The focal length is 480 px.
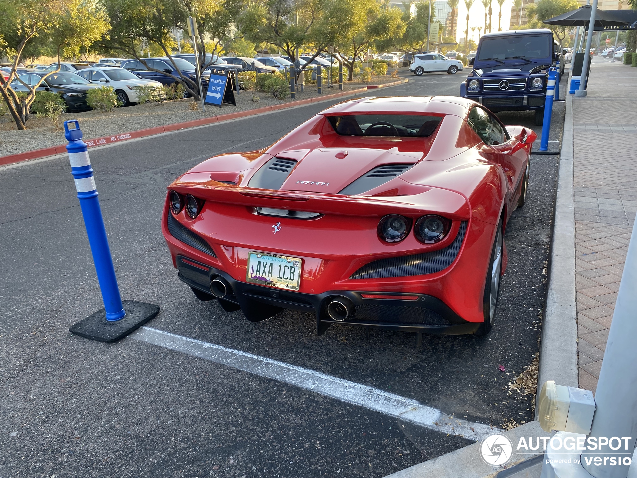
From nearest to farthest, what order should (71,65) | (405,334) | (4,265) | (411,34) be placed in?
(405,334), (4,265), (71,65), (411,34)

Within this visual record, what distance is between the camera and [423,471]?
6.72 ft

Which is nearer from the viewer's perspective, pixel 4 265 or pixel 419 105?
pixel 419 105

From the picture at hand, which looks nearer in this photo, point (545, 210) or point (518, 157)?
point (518, 157)

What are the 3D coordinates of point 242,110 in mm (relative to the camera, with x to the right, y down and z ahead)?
(-2513, -4217, 15922)

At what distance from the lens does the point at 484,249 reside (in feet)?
8.40

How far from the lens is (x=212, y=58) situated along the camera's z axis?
18.4 meters

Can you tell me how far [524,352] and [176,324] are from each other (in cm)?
228

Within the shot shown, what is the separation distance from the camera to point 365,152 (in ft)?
10.3

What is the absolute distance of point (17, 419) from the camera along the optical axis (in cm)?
252

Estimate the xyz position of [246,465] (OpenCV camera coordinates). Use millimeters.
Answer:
(-321, 1014, 2164)

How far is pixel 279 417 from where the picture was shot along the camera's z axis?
246 centimetres

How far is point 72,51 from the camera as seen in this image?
13430 millimetres

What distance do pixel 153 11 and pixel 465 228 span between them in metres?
16.2

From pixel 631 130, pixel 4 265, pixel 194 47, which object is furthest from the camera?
pixel 194 47

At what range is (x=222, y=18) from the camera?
693 inches

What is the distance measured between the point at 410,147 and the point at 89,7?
1324 cm

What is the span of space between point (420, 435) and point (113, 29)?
55.5 feet

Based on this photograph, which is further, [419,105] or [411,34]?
[411,34]

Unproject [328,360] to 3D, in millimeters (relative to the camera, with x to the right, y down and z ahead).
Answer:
(58, 733, 2914)

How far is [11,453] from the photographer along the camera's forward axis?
2.29m

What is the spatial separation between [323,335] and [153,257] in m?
2.13

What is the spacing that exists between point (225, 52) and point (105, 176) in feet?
91.1
